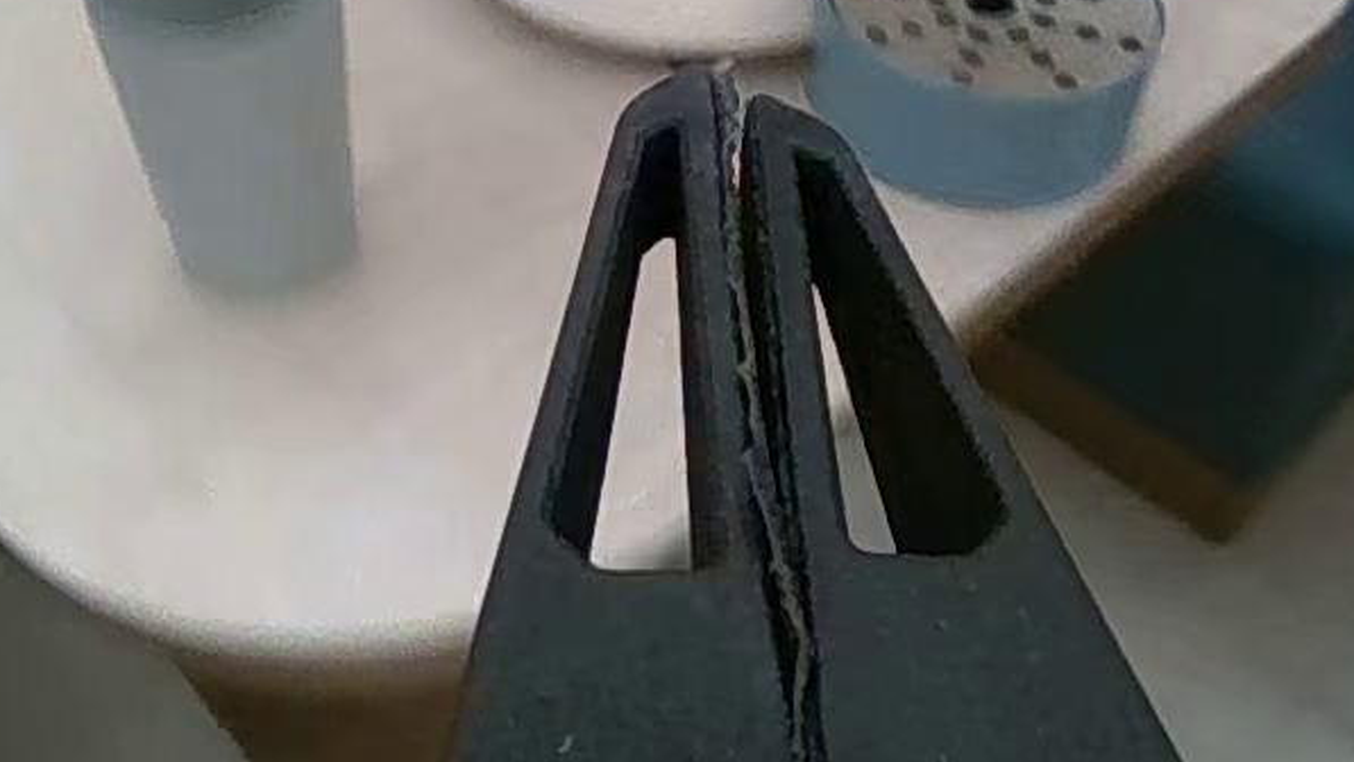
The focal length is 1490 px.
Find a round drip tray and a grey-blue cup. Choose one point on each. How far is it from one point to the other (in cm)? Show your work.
Round drip tray: pixel (992, 48), depth ≈ 52.9 cm
Grey-blue cup: pixel (223, 87), depth ≈ 43.5 cm
Offset across the image ≈ 25.1 cm
Depth offset = 52.9 - 43.5 = 9.4 cm
Straight-line distance = √(offset across the image² + depth offset²) = √(25.1² + 9.4²) = 26.8 cm
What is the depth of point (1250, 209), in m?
1.040
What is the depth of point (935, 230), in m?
0.521
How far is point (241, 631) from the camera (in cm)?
41.5
